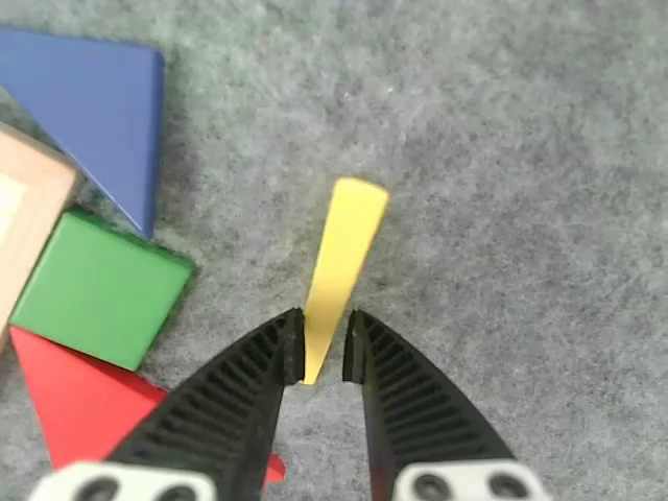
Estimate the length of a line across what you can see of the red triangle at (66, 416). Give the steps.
Real span ≈ 3.4 cm
Edges: (51, 456), (90, 357)
Apparent span = √((90 − 51)² + (456 − 357)²) = 106 px
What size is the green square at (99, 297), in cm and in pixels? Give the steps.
Real span ≈ 3.8 cm
Edges: (76, 349), (128, 235)
Apparent span = √((128 − 76)² + (349 − 235)²) = 125 px
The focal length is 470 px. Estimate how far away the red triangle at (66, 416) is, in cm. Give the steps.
Distance from the camera = focal length × real span ÷ apparent span = 470 × 3.4 ÷ 106 = 15.1 cm
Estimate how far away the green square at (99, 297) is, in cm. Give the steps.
Distance from the camera = focal length × real span ÷ apparent span = 470 × 3.8 ÷ 125 = 14.3 cm
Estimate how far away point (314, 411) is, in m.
0.172
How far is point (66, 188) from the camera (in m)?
0.131
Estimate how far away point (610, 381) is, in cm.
19.1
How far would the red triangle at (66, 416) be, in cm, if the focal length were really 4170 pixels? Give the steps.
Distance from the camera = focal length × real span ÷ apparent span = 4170 × 3.4 ÷ 106 = 133.8 cm
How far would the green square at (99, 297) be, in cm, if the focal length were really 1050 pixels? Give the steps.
Distance from the camera = focal length × real span ÷ apparent span = 1050 × 3.8 ÷ 125 = 31.9 cm
